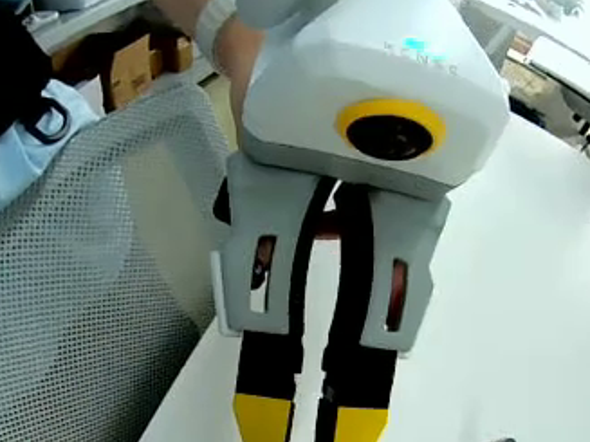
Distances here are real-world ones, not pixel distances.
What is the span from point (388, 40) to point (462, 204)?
37.5 cm

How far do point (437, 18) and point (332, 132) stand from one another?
1.77 inches

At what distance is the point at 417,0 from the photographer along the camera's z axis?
0.09 m

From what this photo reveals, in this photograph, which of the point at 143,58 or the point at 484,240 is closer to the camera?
the point at 484,240

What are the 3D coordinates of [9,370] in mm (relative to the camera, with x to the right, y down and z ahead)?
(-188, 86, 185)

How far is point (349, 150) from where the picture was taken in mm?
112

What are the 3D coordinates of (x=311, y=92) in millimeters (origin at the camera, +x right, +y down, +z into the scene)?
(4, -32, 92)

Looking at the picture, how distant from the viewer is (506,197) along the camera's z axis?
440 mm

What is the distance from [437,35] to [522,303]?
337mm

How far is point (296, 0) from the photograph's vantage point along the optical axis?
0.10 metres

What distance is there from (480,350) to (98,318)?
315mm

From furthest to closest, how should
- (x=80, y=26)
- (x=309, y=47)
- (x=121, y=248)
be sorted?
(x=80, y=26) > (x=121, y=248) > (x=309, y=47)

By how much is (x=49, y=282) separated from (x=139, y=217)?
0.278ft

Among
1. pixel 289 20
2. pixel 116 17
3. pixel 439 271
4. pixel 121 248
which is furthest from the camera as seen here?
pixel 116 17

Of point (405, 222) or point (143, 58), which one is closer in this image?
point (405, 222)

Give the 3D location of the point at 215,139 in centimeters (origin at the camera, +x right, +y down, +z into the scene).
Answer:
(-6.4, -6.8, 30.5)

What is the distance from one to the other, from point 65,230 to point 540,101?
3239 millimetres

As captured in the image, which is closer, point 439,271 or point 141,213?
point 141,213

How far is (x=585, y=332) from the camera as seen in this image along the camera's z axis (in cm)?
31.7

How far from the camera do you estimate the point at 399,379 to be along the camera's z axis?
10.64 inches

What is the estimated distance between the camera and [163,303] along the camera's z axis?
0.969 feet

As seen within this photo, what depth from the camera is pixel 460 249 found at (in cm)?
36.9

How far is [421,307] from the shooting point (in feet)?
0.45
